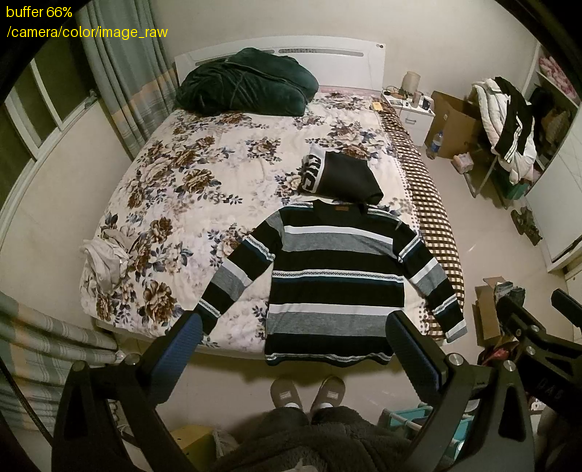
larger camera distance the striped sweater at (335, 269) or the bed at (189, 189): The bed.
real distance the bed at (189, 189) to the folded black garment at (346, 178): 689 millimeters.
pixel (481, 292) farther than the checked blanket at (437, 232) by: 315 millimeters.
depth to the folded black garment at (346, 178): 829 millimeters.
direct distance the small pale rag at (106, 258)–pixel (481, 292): 2043 millimeters.
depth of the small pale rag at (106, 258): 639 millimeters.
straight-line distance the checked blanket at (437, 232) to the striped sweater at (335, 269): 462 millimeters.
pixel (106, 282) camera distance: 653 millimeters.
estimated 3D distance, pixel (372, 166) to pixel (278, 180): 449 millimeters.
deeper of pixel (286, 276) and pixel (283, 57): Pixel (283, 57).
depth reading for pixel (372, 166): 971 millimeters.
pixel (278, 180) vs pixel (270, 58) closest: Pixel (278, 180).
